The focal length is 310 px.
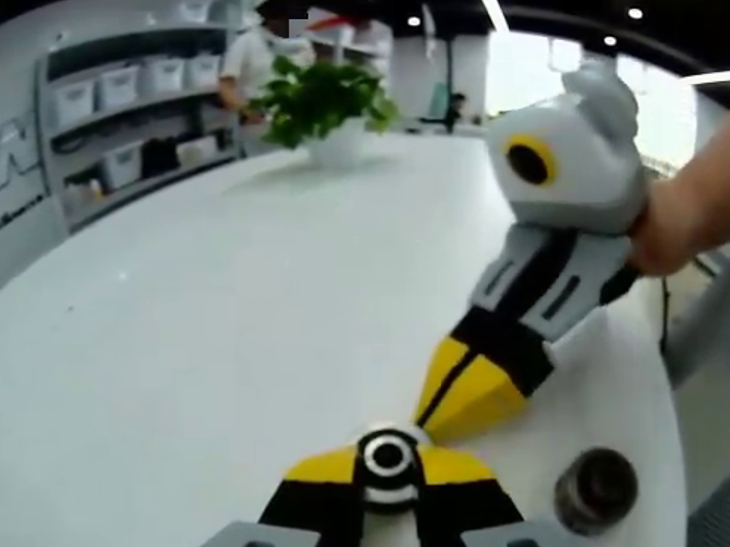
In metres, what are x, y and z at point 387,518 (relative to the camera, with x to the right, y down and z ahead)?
(0.008, 0.104, 0.104)

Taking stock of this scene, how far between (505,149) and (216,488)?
0.708 feet

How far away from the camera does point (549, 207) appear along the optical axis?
0.132 metres

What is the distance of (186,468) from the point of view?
0.123 meters

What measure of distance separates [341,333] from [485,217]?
291 millimetres

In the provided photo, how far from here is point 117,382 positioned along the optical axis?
17.4cm

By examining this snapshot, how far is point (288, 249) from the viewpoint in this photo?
34.3 centimetres

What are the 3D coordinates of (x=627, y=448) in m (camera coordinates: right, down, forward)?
(0.147, 0.094, 0.108)

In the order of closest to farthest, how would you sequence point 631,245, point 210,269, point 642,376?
point 631,245
point 642,376
point 210,269

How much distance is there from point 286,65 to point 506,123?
2.370 feet

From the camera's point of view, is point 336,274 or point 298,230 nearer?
point 336,274

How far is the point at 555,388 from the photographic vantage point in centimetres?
15.6

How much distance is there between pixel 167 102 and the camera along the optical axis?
1599mm

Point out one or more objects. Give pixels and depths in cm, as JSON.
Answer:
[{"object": "small metal wheel", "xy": [388, 453], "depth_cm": 11.5}, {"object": "potted plant", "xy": [323, 98], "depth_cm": 61.5}]

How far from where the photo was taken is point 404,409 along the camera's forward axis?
6.19 inches

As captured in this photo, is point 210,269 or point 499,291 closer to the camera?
point 499,291

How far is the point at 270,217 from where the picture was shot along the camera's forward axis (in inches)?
17.65

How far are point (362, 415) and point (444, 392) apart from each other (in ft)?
0.156
